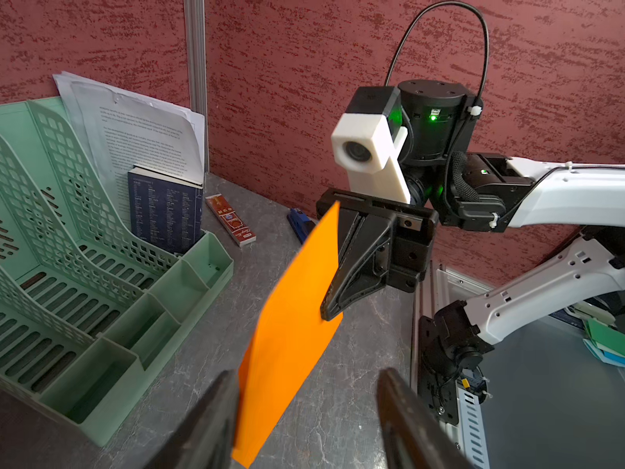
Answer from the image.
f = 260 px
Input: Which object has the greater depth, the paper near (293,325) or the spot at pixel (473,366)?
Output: the spot at pixel (473,366)
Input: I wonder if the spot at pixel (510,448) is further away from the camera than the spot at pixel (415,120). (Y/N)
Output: Y
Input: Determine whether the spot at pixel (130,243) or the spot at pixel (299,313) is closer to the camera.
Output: the spot at pixel (299,313)
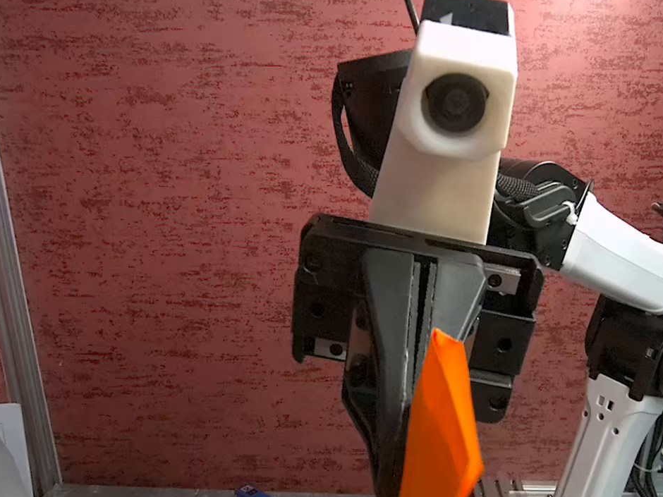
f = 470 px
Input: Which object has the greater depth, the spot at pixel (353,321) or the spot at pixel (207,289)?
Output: the spot at pixel (207,289)
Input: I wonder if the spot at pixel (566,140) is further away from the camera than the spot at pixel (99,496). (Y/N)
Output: N
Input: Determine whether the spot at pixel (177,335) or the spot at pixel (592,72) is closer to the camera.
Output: the spot at pixel (592,72)
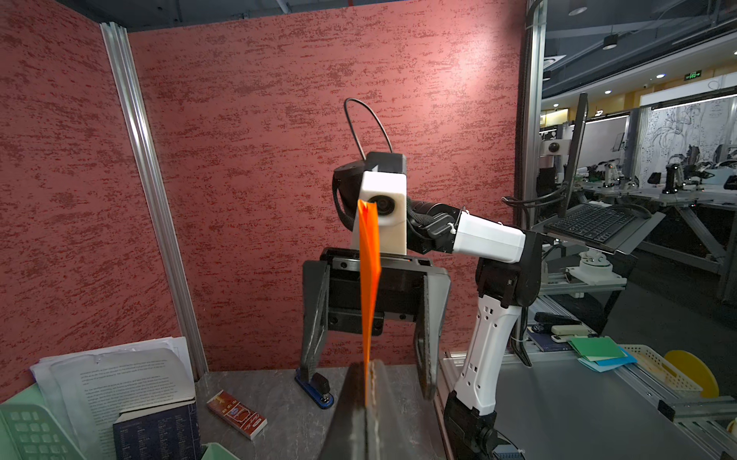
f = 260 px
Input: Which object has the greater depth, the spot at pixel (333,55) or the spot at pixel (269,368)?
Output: the spot at pixel (269,368)
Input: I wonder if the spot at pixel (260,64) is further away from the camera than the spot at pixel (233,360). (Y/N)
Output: N
